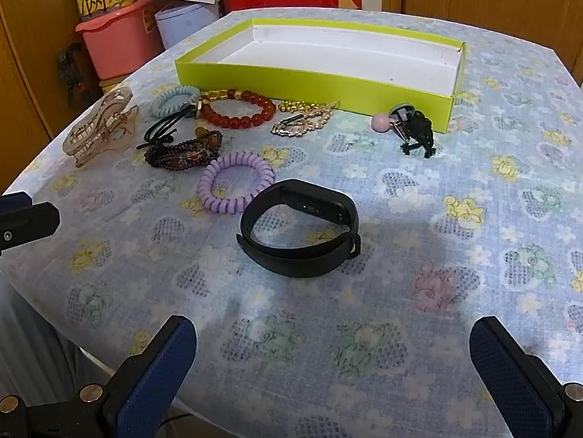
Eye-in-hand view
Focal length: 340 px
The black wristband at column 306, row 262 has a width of 7 centimetres.
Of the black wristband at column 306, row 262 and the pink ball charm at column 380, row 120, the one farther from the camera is the pink ball charm.
